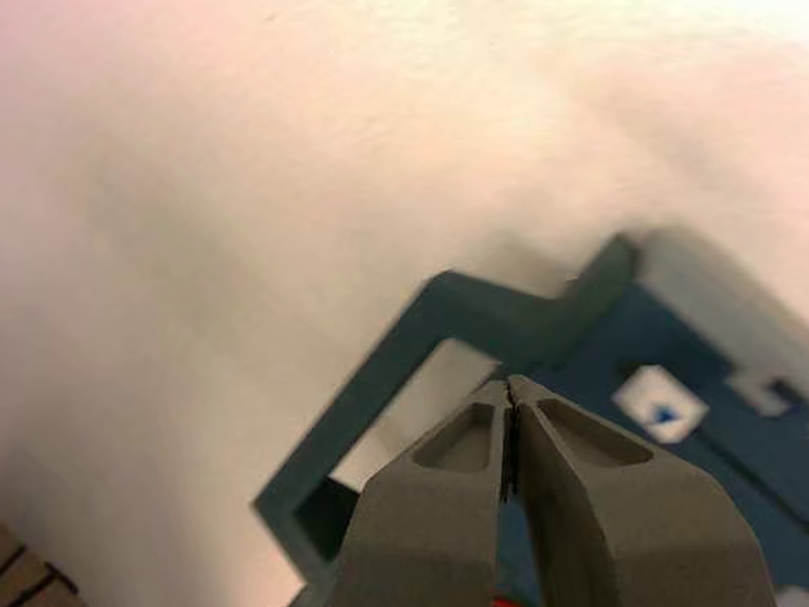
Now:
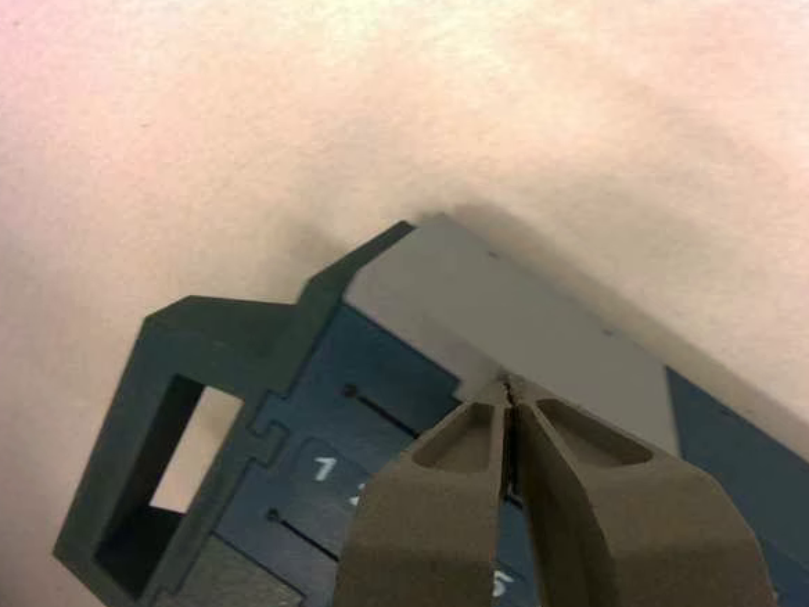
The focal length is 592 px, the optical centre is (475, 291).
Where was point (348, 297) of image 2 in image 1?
[637, 275]
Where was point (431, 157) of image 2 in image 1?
[647, 178]
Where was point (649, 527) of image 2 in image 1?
on the gripper
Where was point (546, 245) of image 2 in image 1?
[744, 270]
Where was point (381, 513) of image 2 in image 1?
on the gripper
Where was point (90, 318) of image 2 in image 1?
[267, 292]
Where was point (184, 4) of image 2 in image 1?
[437, 19]
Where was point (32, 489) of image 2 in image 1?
[157, 457]
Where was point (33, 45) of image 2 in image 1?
[281, 38]
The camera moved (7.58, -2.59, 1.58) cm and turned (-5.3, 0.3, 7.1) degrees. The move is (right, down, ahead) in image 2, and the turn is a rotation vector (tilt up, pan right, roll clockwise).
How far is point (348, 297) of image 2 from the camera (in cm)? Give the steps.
Same point in image 1: (637, 275)
Lens distortion: small
With the camera's turn undone = (637, 275) rotated by (5.3, -0.3, -7.1) degrees = (628, 200)
Parallax in x = 628 - 348 = 280 px
Pixels from centre = 628 - 475 = 153 px
Depth = (focal length * move right - pixels from centre * move ahead) / parallax = (592 * 7.58 - 153 * 1.58) / 280 = (4487.36 - 241.74) / 280 = 4245.62 / 280 = 15.2 cm
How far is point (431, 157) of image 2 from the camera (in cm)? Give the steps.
Same point in image 1: (647, 178)
Lens distortion: small
With the camera's turn undone = (647, 178) rotated by (5.3, -0.3, -7.1) degrees = (629, 99)
Parallax in x = 629 - 431 = 198 px
Pixels from centre = 629 - 475 = 154 px
Depth = (focal length * move right - pixels from centre * move ahead) / parallax = (592 * 7.58 - 154 * 1.58) / 198 = (4487.36 - 243.32) / 198 = 4244.04 / 198 = 21.4 cm
